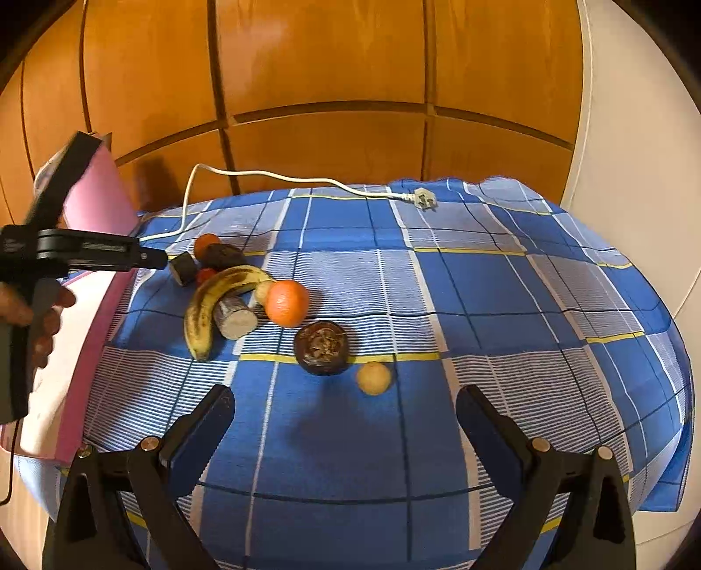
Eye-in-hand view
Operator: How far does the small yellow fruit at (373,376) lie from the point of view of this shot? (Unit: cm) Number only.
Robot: 17.6
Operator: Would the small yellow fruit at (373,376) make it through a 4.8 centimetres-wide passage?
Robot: Yep
